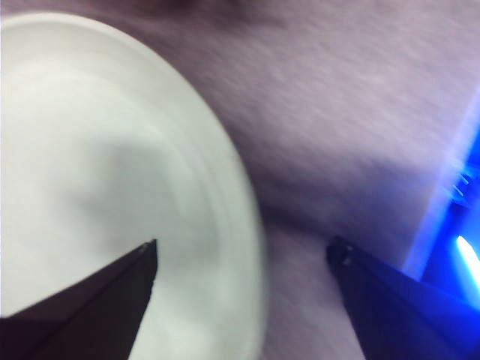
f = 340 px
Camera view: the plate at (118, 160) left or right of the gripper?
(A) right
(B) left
B
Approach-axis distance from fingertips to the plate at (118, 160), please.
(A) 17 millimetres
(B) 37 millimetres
B
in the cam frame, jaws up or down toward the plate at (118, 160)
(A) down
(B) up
B
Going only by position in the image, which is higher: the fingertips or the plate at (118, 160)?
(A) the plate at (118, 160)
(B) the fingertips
A
